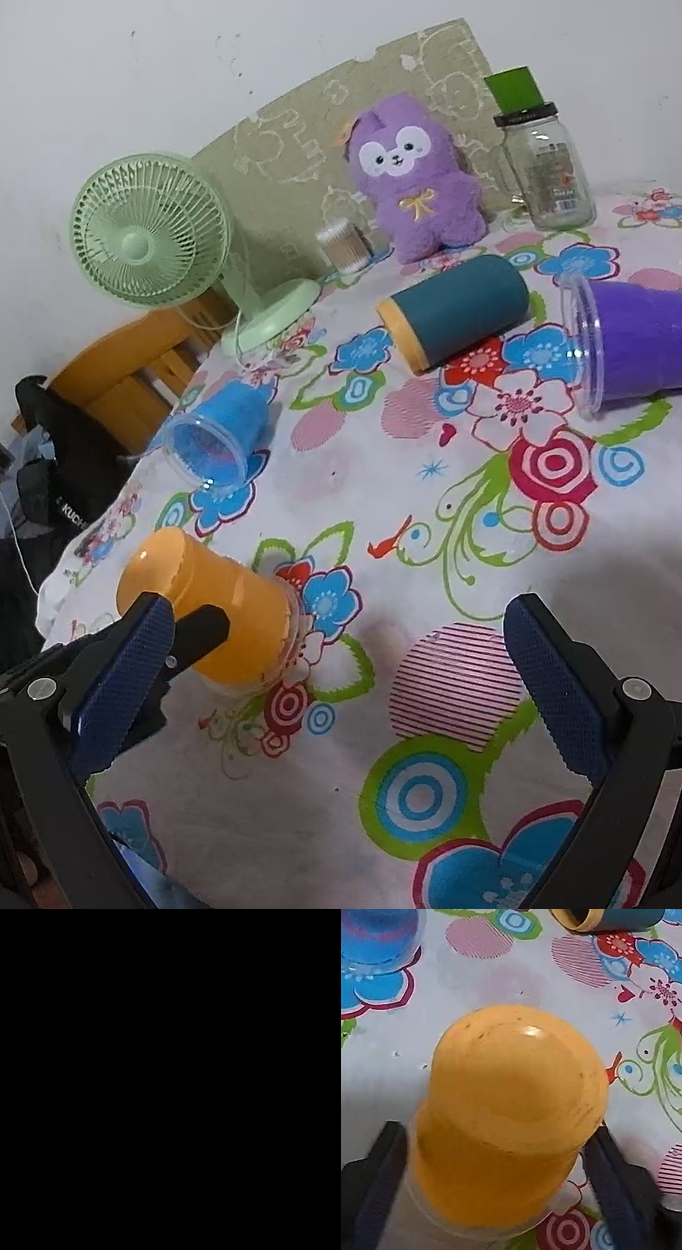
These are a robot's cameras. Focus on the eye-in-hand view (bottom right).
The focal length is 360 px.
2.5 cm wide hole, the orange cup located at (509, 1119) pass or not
nope
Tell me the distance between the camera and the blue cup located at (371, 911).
25.5 cm
